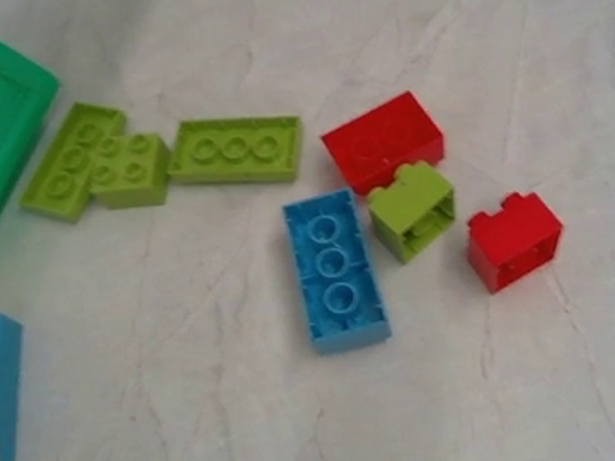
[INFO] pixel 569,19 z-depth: 33.4cm
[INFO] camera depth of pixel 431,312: 28.4cm
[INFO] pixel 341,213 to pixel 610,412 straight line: 13.1cm
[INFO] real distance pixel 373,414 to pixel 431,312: 4.8cm
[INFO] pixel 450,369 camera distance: 27.2cm
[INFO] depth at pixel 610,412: 25.3cm
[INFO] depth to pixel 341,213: 29.6cm
